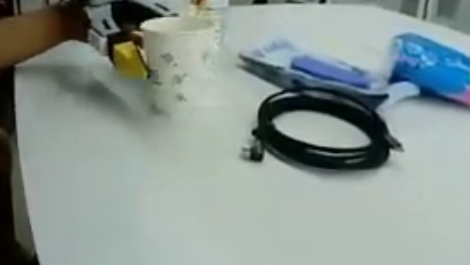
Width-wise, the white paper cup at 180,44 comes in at 6.3 centimeters.
